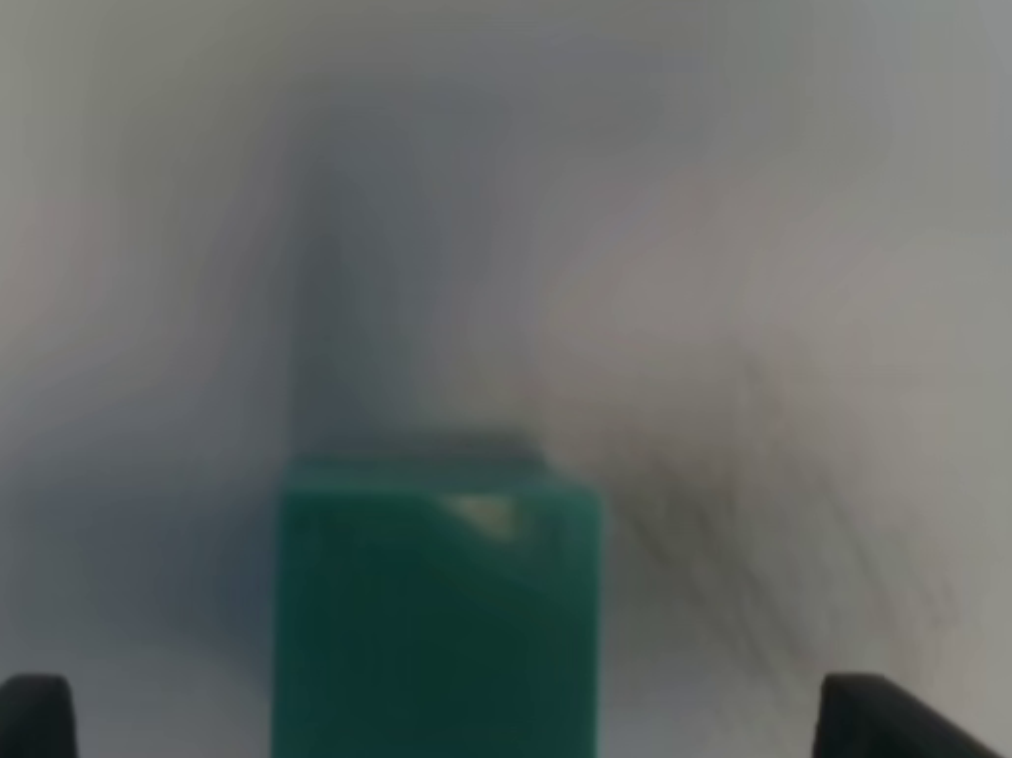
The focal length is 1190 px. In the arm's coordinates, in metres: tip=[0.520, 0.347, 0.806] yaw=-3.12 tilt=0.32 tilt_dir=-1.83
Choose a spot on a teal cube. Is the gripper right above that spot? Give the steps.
Teal cube: at (435, 635)
Going straight down, the gripper lands at: (436, 660)
Offset right in the picture ≈ 0.000 m
Offset up in the picture ≈ 0.003 m
Picture right, in the arm's axes = (cos(yaw), sin(yaw)) = (cos(-3.12), sin(-3.12)) = (-1.000, -0.022)
Picture up, in the arm's axes = (-sin(yaw), cos(yaw)) = (0.022, -1.000)
Move = offset right · picture right + offset up · picture up = 0.000 · (-1.000, -0.022) + 0.003 · (0.022, -1.000) = (0.000, -0.003) m
New position = tip + move = (0.520, 0.347) + (0.000, -0.003) = (0.520, 0.344) m
Distance to move = √(0.000² + (-0.003)²) = 0.003 m
Lined up (within 0.02 m)? 0.003 < 0.02, so yes
